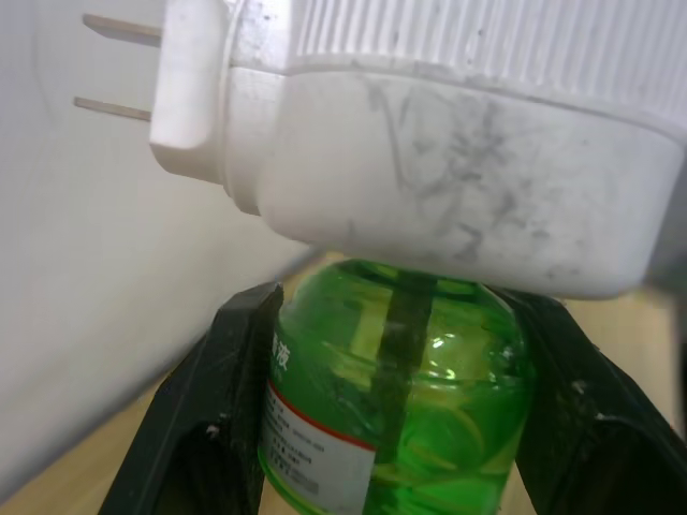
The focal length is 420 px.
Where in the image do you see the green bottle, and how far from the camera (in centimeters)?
[397,398], 5.9 centimeters

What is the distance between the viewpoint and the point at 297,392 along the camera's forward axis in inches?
2.43

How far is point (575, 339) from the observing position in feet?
0.22

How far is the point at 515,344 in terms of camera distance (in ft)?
0.22

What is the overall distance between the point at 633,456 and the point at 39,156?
0.19 m

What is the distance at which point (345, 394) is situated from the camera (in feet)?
0.19

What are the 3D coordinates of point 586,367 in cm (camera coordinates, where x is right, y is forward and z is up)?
(3.6, 6.2, -1.7)

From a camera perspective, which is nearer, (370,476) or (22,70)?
(370,476)

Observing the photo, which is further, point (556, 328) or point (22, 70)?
point (22, 70)

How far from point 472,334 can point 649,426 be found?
0.085ft

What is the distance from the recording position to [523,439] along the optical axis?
0.230ft

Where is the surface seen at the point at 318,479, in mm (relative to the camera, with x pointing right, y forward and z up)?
(-3, 62, -33)

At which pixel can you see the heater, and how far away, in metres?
(451, 182), 0.051 metres

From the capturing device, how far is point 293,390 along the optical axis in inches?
2.45

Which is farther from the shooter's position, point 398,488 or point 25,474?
point 25,474

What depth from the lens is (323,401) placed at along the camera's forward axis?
2.35 inches

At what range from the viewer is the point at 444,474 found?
61mm

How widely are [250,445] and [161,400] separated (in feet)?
0.05

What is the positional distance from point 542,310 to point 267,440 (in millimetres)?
51
